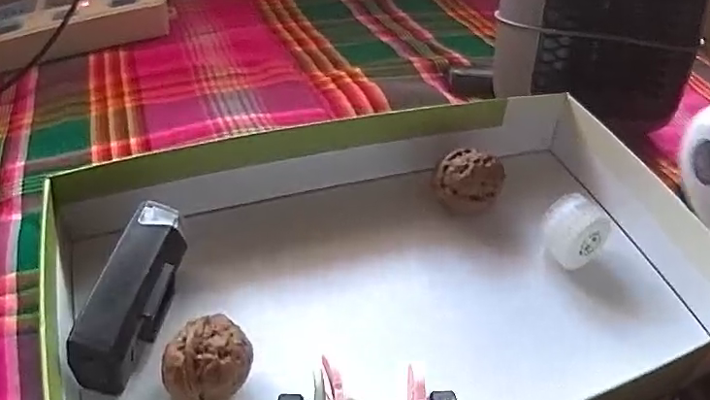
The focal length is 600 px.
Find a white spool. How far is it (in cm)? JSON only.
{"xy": [579, 232], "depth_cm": 22.3}
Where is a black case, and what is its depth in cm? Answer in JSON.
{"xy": [128, 298], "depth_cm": 17.7}
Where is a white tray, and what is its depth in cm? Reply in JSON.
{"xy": [381, 294], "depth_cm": 22.2}
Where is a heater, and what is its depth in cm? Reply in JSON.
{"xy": [608, 7], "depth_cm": 26.1}
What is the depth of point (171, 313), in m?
0.207
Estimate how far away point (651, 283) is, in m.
0.238
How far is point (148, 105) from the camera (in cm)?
30.8
